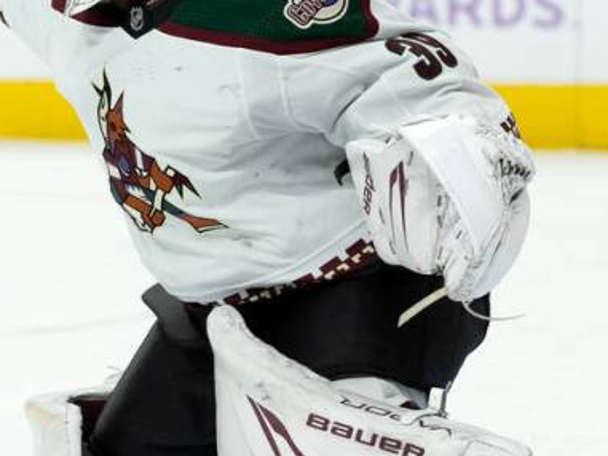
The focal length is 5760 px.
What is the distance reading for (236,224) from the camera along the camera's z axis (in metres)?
5.95

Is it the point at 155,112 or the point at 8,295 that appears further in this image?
the point at 8,295

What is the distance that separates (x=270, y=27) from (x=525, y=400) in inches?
108

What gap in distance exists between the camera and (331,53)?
5721 mm

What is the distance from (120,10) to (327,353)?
16.5 inches

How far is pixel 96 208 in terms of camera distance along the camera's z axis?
12915mm

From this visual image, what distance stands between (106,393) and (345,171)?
68cm

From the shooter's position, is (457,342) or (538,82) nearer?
(457,342)

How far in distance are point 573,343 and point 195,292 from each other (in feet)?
11.0

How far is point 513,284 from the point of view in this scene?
35.2ft

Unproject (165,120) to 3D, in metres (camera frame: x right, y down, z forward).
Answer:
(-0.14, -0.11, 5.92)

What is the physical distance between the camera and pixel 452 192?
5.33 metres

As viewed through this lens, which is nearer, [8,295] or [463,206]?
[463,206]

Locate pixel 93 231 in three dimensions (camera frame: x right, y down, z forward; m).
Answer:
(-0.44, 0.01, 12.13)

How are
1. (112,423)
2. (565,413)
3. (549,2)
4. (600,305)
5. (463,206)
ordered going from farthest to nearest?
1. (549,2)
2. (600,305)
3. (565,413)
4. (112,423)
5. (463,206)

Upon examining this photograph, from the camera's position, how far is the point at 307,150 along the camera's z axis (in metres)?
5.95

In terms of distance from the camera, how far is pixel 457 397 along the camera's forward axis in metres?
8.53

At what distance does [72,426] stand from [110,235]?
590 centimetres

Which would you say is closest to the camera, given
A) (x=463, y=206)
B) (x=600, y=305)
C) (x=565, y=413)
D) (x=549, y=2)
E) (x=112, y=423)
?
(x=463, y=206)

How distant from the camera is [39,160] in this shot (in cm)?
1476

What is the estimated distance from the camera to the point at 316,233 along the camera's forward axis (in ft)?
19.5

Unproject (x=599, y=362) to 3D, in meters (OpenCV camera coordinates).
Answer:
(0.46, 0.21, 9.04)

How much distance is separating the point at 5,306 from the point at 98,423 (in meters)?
3.81
